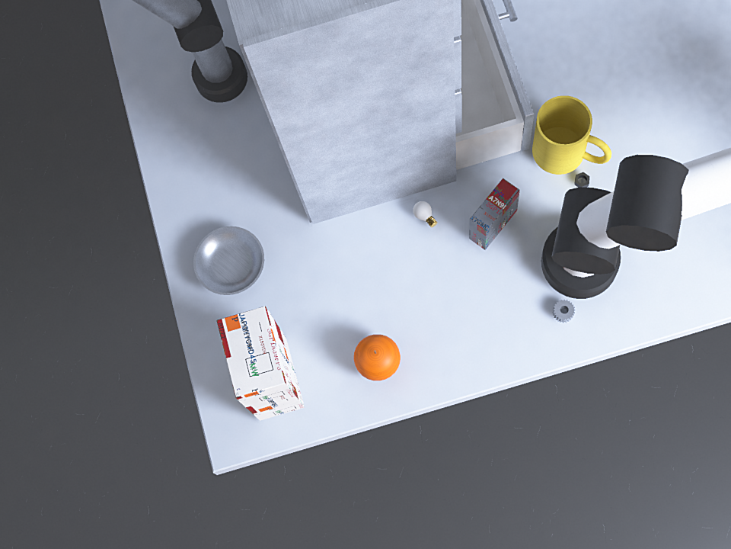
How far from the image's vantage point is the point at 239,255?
158.1 centimetres

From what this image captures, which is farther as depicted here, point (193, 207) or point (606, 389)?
point (606, 389)

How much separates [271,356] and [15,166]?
140.0 cm

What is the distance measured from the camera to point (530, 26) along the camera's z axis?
5.405 feet

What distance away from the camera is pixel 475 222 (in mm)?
1484

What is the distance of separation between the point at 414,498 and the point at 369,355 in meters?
0.869

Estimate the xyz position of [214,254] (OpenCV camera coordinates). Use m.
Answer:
(-0.211, -0.028, 1.583)

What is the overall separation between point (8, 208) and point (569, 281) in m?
1.478

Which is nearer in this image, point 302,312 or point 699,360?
point 302,312

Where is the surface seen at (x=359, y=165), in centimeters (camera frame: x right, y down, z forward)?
(-0.8, -13.8, 143.8)

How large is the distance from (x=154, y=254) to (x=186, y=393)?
31.5cm

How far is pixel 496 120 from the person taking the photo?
159.9 cm

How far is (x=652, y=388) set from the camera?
2.288m

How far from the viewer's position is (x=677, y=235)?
49.37 inches

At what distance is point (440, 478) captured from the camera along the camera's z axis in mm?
2273

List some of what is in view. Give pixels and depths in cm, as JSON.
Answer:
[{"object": "box", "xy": [260, 364], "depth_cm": 136.4}, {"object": "gear", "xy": [566, 306], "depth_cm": 151.3}]

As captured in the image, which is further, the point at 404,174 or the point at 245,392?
the point at 404,174

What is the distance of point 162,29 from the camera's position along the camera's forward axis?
1.696 meters
